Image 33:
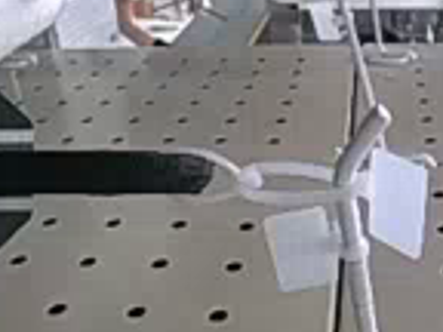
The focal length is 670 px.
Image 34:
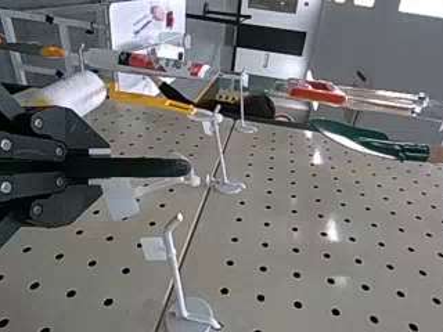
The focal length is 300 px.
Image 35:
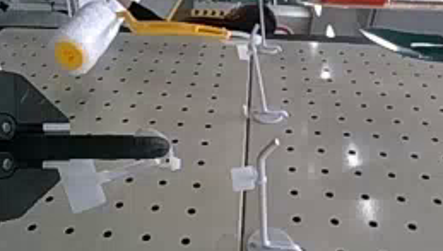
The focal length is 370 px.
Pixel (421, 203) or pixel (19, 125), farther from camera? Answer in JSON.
{"result": "pixel (421, 203)"}
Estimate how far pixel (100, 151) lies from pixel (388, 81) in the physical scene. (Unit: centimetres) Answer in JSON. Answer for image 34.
{"result_cm": 387.6}
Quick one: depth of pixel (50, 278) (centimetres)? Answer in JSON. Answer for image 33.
{"result_cm": 26.3}
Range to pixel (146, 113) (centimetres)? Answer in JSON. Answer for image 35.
{"result_cm": 40.2}
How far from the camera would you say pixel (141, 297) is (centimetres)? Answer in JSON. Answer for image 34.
{"result_cm": 22.8}
